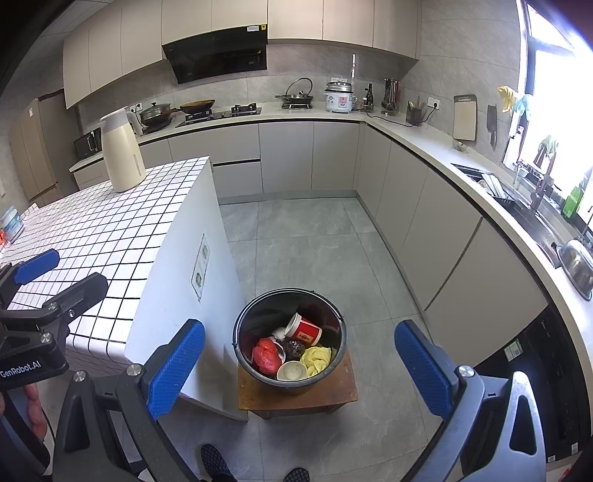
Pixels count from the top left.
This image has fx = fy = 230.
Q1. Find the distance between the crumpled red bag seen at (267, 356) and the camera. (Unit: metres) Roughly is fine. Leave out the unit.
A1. 0.50

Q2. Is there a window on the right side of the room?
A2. Yes, there is a bright window on the right above the sink.

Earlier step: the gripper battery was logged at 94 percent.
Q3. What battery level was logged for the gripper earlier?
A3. 94 percent

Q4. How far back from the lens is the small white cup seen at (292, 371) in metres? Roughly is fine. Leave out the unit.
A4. 0.49

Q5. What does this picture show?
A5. It shows a kitchen seen from behind a gripper with blue pads, with a dark round container of mixed items in front of it.

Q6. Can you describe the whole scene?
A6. This is a kitchen with pale cabinets, a long light countertop and a grey tiled floor. A white-tiled counter holding a pitcher stands on the left, and a sink sits by the window on the right. In the foreground, a dark round container full of assorted items rests on a low wooden support between blue-padded gripper jaws.

